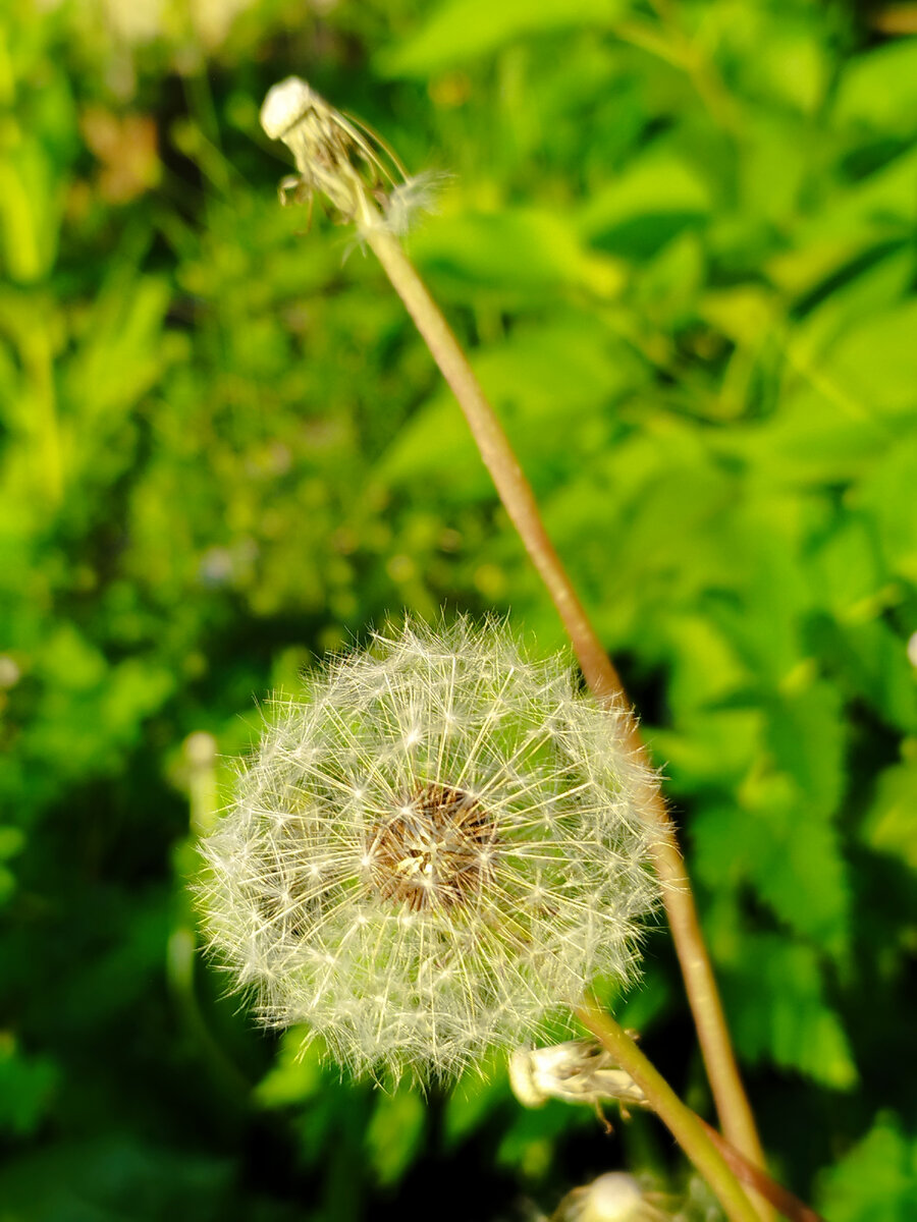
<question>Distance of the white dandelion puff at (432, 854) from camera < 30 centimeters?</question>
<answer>Yes</answer>
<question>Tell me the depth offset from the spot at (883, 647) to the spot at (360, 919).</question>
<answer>Approximately -5.6 centimeters</answer>
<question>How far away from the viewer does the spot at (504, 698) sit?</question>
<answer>Approximately 17.6 centimeters</answer>
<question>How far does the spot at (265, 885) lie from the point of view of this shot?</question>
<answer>Approximately 17.2 centimeters</answer>
